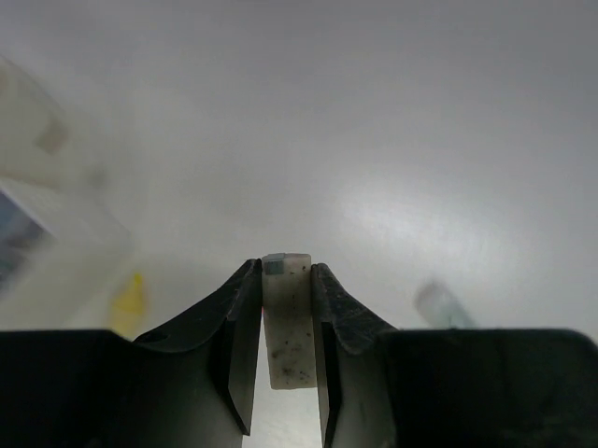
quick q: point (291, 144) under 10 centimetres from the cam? No.
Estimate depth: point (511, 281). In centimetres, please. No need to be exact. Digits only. 25
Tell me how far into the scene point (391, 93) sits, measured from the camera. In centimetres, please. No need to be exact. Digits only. 26
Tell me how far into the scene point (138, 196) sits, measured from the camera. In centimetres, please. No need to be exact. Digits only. 25
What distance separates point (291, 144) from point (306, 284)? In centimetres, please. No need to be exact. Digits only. 14
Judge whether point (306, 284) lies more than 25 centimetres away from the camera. No.
